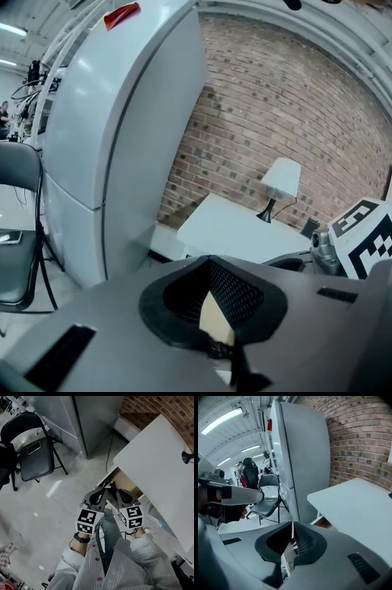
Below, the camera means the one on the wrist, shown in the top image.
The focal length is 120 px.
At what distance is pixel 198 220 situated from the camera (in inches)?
14.56

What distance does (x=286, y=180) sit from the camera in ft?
1.687

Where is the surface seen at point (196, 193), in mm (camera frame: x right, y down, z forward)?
(0, -23, 859)

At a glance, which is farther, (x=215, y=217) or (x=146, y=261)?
(x=146, y=261)

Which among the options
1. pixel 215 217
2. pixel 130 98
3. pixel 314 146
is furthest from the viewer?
pixel 314 146

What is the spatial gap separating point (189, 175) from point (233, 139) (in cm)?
38.6

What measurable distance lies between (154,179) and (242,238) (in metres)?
0.513

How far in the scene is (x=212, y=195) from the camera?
0.784 meters

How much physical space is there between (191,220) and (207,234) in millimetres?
65

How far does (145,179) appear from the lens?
1.796 feet

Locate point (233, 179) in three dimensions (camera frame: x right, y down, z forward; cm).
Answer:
(24.7, -11.4, 78.7)

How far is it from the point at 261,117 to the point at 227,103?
0.245 metres

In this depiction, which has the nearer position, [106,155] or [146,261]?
[106,155]

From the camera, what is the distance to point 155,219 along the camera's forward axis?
2.872 ft

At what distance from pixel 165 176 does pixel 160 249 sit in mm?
616

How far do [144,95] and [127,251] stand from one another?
731 mm

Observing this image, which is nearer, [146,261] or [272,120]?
[272,120]

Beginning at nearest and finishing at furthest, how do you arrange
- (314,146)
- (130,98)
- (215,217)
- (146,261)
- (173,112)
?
1. (130,98)
2. (215,217)
3. (173,112)
4. (314,146)
5. (146,261)

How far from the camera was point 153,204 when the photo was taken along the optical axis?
2.493 ft

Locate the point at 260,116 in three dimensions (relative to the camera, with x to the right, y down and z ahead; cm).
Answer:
(42.0, -53.6, 66.4)

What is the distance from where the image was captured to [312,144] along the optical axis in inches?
24.15

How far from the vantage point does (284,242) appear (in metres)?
0.436

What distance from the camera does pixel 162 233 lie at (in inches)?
37.30
